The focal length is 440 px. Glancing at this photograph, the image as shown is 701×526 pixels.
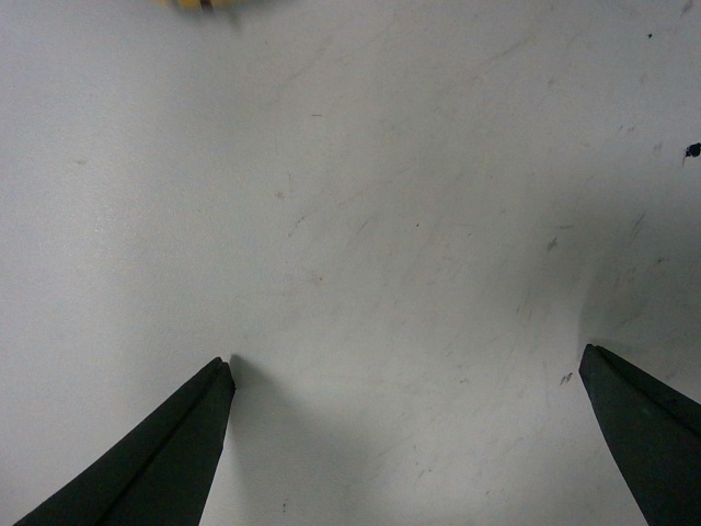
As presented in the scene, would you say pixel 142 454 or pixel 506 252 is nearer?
pixel 142 454

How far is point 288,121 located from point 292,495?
8.7 cm

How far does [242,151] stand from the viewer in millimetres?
94

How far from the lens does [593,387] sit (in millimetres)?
93

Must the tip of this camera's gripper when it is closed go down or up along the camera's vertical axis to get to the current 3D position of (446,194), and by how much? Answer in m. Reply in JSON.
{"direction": "up", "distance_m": 0.039}

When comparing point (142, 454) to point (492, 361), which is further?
point (492, 361)

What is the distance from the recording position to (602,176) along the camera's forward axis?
97 mm

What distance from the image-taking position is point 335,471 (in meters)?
0.10

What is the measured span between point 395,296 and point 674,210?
66 millimetres

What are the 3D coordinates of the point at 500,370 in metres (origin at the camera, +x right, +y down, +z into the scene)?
(0.035, 0.024, 0.102)

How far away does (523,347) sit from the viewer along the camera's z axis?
0.334 feet

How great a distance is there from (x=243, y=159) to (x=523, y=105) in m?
0.06

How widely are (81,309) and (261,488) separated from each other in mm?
59

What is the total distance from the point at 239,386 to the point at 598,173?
95 millimetres

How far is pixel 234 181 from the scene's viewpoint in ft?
0.31

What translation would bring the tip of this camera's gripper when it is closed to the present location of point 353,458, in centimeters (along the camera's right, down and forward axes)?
(-0.7, 2.3, 0.3)

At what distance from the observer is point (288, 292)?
0.323 ft

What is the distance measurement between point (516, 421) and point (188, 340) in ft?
0.26

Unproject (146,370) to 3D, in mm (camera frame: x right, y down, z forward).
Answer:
(-47, 24, 101)

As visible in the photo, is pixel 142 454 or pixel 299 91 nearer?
pixel 142 454

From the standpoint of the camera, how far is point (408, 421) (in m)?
0.10

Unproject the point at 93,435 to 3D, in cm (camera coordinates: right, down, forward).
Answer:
(-6.1, 4.0, 10.3)

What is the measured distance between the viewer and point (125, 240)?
9.7 centimetres

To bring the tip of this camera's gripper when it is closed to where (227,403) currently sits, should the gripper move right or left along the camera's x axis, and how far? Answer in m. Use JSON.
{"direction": "left", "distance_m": 0.035}

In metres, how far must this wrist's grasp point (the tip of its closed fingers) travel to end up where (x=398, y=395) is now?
0.008
